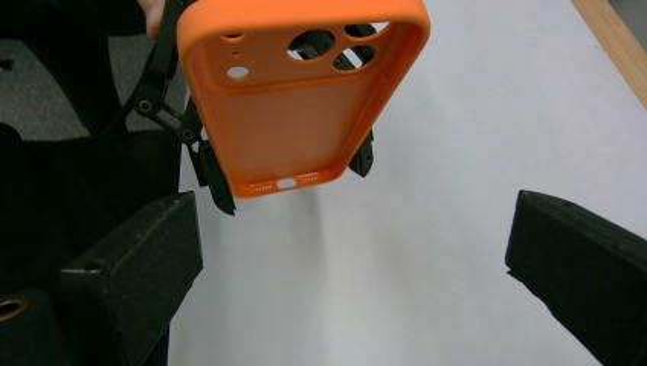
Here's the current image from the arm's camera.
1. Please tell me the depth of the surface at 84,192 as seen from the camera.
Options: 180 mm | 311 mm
311 mm
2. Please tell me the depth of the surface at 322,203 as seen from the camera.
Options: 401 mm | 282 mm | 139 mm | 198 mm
282 mm
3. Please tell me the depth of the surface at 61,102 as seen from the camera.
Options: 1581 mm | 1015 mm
1015 mm
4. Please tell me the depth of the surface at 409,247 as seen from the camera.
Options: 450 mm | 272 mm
272 mm
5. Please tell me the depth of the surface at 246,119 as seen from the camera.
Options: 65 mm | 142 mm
142 mm
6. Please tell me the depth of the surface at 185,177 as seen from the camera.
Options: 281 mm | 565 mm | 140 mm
281 mm
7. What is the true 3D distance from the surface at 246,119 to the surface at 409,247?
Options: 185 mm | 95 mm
185 mm
